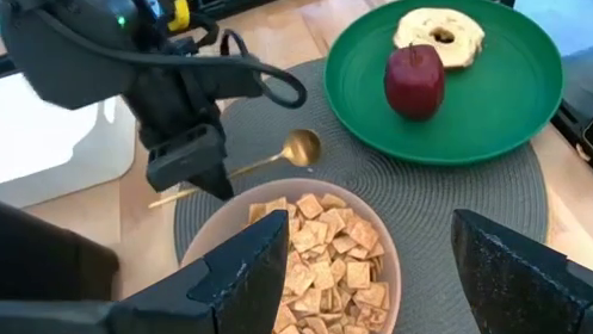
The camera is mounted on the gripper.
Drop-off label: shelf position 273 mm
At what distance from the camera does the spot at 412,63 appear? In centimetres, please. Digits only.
35.8
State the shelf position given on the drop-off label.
273 mm
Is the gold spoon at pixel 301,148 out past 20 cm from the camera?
yes
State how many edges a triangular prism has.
A triangular prism has nine edges.
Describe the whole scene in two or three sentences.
A round grey placemat lies on a light wooden surface, holding a bowl of square cereal pieces and a plate with an apple and a bagel-like ring. Another black robot gripper reaches in from the upper left beside a spoon. The dark fingers of the camera's own gripper show along the bottom edge.
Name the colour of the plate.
Green
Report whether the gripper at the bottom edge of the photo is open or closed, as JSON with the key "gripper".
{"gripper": "open"}
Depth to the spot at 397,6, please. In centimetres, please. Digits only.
48.0
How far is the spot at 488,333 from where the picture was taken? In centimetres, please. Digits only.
8.3
